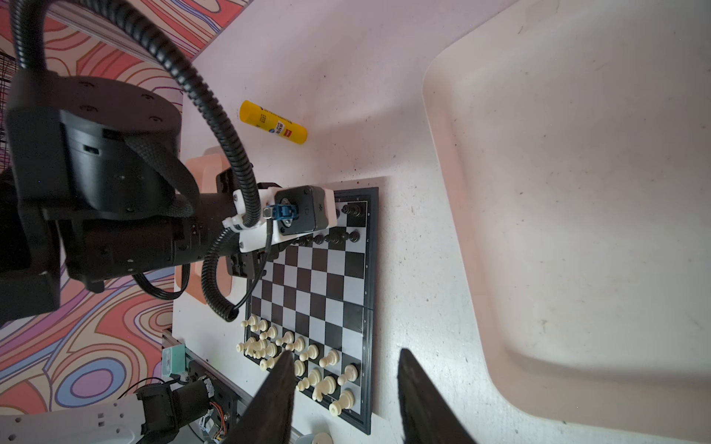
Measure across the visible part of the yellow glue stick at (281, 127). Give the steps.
Physical size ≈ 9.8 cm
Edges: (239, 108), (306, 139)
Size in the image = √((306 - 239)² + (139 - 108)²) = 74 px
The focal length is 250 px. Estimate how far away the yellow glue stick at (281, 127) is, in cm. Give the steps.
Depth = focal length · physical size / size in the image = 250 · 9.8 / 74 = 33.1 cm
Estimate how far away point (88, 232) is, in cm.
15.9
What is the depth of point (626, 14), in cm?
17.6
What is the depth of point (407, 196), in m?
0.273
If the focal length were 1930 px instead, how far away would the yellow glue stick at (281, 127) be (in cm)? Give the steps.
Depth = focal length · physical size / size in the image = 1930 · 9.8 / 74 = 255.6 cm
